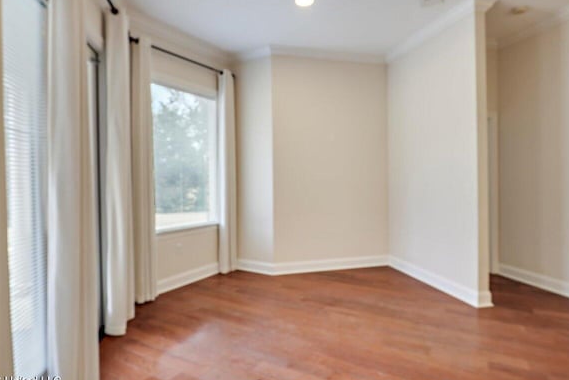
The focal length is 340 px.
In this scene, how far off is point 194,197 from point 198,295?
117cm

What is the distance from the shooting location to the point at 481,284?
10.3ft

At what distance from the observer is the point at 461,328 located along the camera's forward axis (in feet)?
8.90

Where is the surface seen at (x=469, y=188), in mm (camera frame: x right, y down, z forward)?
(1775, -14, 3226)

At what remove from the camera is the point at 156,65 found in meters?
3.68

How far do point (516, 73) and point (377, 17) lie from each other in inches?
72.0

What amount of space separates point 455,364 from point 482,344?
408mm

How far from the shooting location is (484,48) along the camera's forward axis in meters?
3.13

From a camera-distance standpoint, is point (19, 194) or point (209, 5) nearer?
point (19, 194)

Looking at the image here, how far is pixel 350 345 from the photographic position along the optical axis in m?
2.48

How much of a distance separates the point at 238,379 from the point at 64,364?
36.8 inches

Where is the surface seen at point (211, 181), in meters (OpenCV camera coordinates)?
(-0.92, -0.11, 4.37)

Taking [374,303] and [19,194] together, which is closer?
[19,194]

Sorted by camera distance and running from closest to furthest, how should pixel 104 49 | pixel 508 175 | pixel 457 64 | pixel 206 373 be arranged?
pixel 206 373, pixel 104 49, pixel 457 64, pixel 508 175

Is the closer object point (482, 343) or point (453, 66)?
point (482, 343)

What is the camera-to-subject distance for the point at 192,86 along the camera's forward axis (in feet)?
13.4

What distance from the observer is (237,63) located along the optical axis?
4.53 m

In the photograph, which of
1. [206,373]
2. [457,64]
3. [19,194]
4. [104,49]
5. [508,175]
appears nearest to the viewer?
[19,194]

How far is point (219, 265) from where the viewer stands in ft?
14.6

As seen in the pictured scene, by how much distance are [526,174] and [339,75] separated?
2.52 metres

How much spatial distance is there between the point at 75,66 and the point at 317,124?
3071 mm

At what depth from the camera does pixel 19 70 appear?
1728mm

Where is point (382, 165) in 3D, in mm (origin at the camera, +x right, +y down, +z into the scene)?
(1358, -339, 4691)
